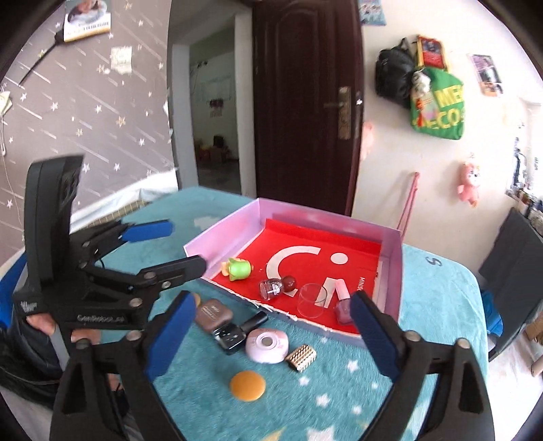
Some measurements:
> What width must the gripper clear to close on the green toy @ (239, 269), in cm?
4.8
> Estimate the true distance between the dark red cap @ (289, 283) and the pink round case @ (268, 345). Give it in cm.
10.7
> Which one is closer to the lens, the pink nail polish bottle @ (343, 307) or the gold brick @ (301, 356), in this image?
gold brick
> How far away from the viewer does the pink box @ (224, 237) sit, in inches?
15.2
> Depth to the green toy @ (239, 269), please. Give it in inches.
12.4
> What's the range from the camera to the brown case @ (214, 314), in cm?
25.9
